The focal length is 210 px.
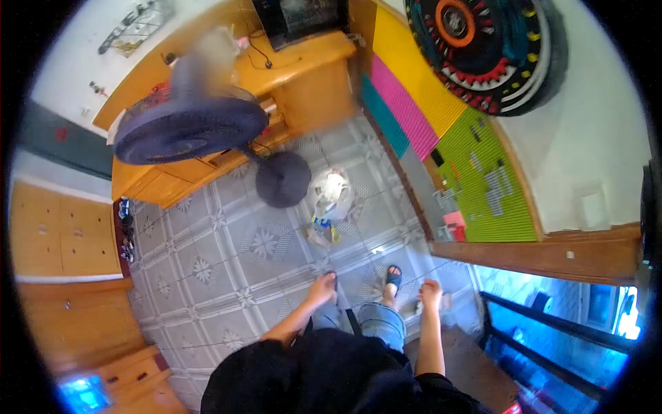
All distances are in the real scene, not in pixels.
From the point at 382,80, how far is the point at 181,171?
4.786 ft

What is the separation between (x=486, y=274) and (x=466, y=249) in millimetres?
798

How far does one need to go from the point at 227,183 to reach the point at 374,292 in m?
1.262

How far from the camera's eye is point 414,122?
2.529 feet

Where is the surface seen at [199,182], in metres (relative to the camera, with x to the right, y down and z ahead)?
(-1.034, -0.236, 1.376)

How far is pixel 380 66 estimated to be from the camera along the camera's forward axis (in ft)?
2.512

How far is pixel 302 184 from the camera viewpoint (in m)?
1.309

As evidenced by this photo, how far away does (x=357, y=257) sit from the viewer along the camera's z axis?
51.04 inches

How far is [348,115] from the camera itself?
1.284m

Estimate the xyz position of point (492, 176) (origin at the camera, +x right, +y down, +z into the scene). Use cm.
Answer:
(44.7, -10.4, 47.6)

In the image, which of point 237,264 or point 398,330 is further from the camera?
point 237,264

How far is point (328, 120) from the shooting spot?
127.7 cm

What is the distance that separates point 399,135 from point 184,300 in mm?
1911

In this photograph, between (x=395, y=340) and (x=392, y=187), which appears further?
(x=392, y=187)

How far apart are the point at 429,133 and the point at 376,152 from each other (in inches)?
25.43

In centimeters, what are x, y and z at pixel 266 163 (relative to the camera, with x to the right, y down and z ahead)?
(-46.7, -34.0, 136.9)

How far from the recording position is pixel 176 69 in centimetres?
37.0

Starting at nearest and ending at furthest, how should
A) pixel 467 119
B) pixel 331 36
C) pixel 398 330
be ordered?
pixel 467 119 → pixel 398 330 → pixel 331 36

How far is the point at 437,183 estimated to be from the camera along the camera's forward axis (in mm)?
831

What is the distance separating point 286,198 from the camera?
1327 mm

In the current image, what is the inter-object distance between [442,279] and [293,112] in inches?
55.47

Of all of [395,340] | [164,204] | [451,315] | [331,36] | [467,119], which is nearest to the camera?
[467,119]

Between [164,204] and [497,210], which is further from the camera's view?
[164,204]
